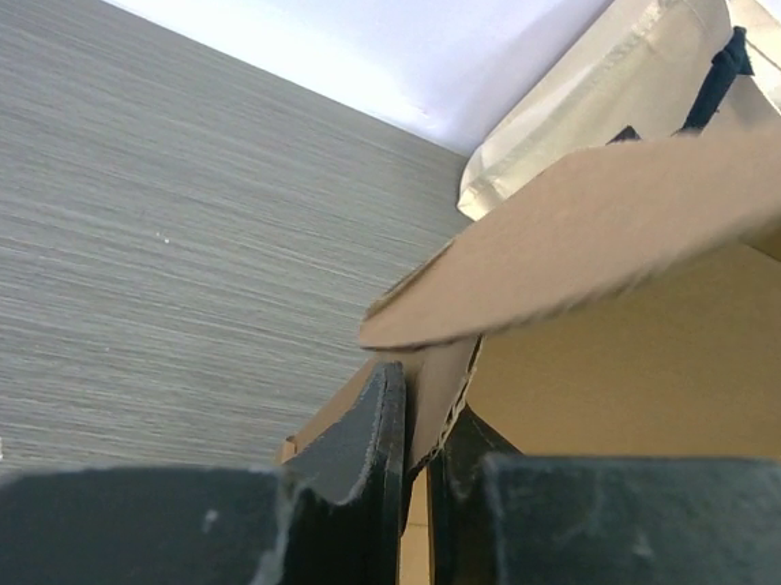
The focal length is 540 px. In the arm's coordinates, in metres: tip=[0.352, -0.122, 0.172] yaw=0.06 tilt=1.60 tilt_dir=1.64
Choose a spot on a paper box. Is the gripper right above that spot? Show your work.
Paper box: pixel (665, 355)
Going straight down, the gripper lands at: (258, 549)
Gap right in the picture ≈ 0.090 m
Gap up in the picture ≈ 0.029 m
Picture right, in the arm's axes = (cos(yaw), sin(yaw)) = (cos(0.06), sin(0.06)) = (0.998, 0.060)
Picture up, in the arm's axes = (-sin(yaw), cos(yaw)) = (-0.060, 0.998)
Move = gap right × picture right + gap up × picture up = 0.090 × (0.998, 0.060) + 0.029 × (-0.060, 0.998) = (0.088, 0.034) m
Goal = tip + move = (0.352, -0.122) + (0.088, 0.034) = (0.440, -0.088) m
Length of the move = √(0.088² + 0.034²) = 0.094 m
Lined up (within 0.02 m)? 0.094 ≥ 0.02, so no
